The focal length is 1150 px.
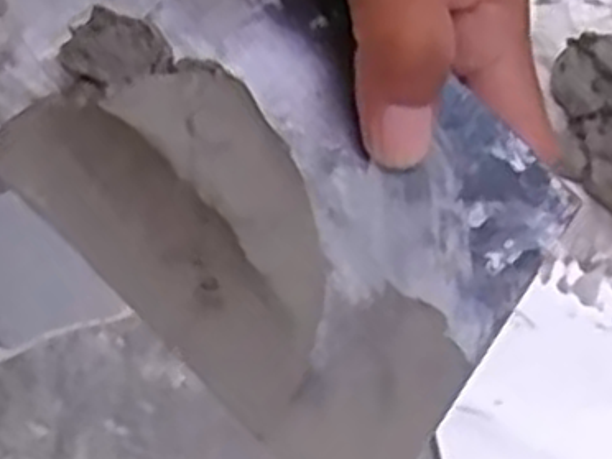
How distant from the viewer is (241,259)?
24.5 centimetres

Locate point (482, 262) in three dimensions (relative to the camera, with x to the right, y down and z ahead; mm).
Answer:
(41, 8, 265)

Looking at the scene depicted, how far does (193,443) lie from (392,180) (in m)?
0.269

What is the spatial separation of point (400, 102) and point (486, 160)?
0.100ft

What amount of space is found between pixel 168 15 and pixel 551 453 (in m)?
0.299

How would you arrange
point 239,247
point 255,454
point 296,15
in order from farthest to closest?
point 255,454 → point 296,15 → point 239,247

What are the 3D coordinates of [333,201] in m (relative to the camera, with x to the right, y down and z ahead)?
(0.006, -0.006, 0.262)

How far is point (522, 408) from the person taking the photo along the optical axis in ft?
1.643

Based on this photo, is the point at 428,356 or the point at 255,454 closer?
the point at 428,356

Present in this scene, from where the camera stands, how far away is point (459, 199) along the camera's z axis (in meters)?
0.267

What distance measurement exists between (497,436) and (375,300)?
0.252 m

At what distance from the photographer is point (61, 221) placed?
0.249m

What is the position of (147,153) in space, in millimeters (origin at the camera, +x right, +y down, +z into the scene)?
(-33, -16, 243)

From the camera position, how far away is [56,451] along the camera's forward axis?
503mm

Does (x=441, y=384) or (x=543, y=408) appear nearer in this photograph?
(x=441, y=384)

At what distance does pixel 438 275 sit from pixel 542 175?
36mm

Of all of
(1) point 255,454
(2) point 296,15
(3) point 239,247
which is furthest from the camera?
(1) point 255,454

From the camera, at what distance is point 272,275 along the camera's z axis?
0.246 m

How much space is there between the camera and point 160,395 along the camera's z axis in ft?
1.705

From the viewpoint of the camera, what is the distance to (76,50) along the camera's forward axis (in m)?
0.248

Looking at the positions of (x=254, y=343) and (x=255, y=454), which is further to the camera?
(x=255, y=454)

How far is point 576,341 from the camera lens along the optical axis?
52.7 cm

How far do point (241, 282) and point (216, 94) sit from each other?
0.041 m
